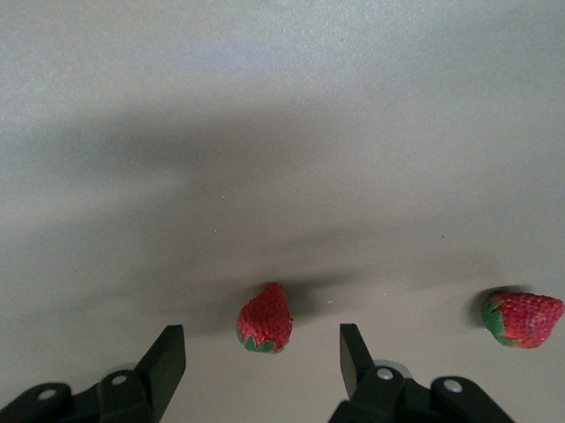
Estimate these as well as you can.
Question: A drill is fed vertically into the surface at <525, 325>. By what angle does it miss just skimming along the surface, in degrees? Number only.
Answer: 53

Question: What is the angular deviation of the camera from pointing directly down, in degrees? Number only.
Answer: 23

